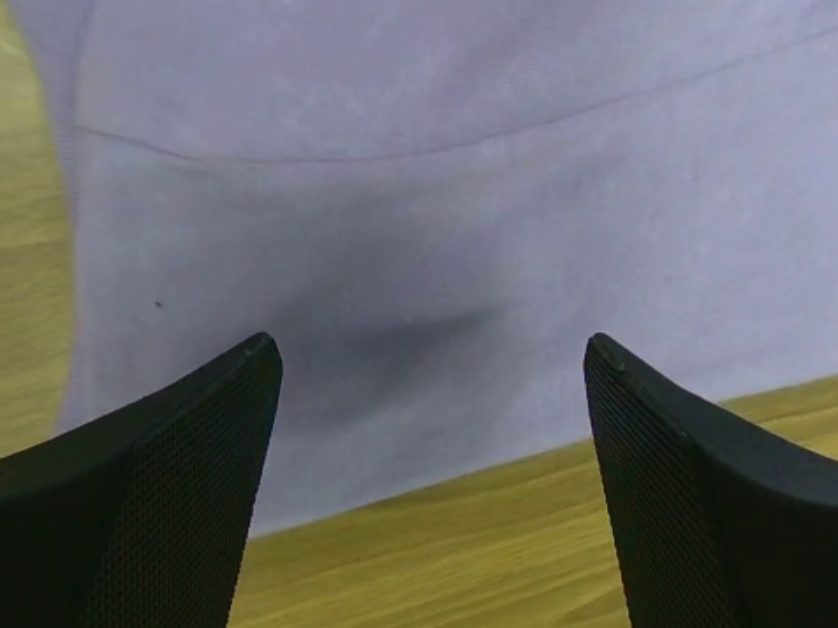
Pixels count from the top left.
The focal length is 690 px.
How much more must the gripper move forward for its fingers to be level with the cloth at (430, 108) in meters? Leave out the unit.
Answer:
0.042
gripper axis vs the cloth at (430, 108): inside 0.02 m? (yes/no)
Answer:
No.
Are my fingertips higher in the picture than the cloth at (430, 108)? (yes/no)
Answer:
No.
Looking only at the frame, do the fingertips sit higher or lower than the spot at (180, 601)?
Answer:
Higher.
